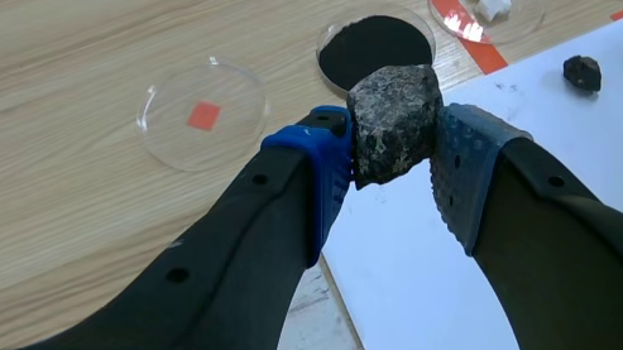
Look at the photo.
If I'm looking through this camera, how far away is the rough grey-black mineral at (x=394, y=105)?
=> Estimated at 142 mm.
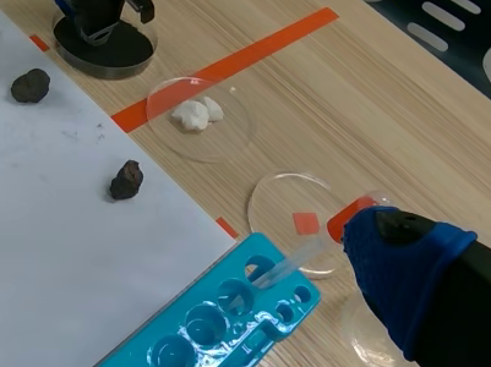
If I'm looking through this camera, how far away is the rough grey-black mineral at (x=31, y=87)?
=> Estimated at 343 mm.
